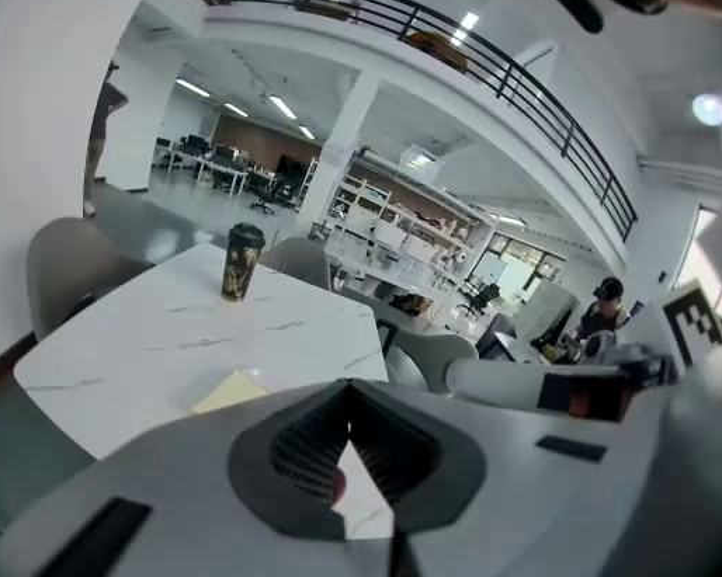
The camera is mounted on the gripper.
### Which object lies further away from the lens, the surface at (332, 104) or the surface at (342, 146)?
a: the surface at (342, 146) b: the surface at (332, 104)
b

### I'm trying to figure out if the surface at (239, 141) or the surface at (285, 249) is closer to the camera. Which?
a: the surface at (239, 141) b: the surface at (285, 249)
b

### As seen in the photo, which lies farther from the camera: the surface at (280, 372) or the surface at (305, 295)?
a: the surface at (305, 295) b: the surface at (280, 372)
a

### what's the real distance the surface at (332, 104) to the surface at (239, 141)
a: 2.91 m b: 4.17 m
a

